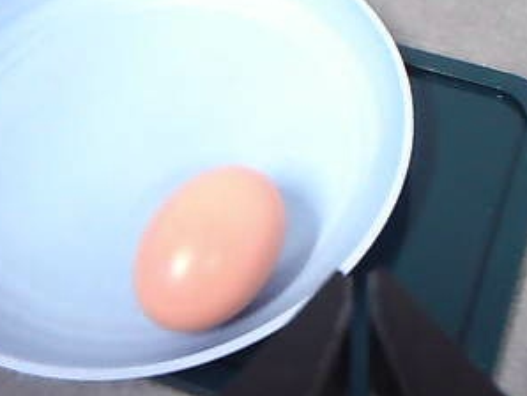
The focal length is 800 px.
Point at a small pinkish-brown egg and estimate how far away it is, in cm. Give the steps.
Position in the image: (209, 246)
Endpoints: (145, 313), (273, 186)
Apparent span = √((273 − 145)² + (313 − 186)²) = 180 px
Actual span ≈ 5.6 cm
Distance = focal length × actual span / apparent span = 800 × 5.6 / 180 = 24.9 cm
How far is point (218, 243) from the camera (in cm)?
25.1
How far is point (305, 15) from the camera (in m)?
0.34
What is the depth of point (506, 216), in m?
0.30
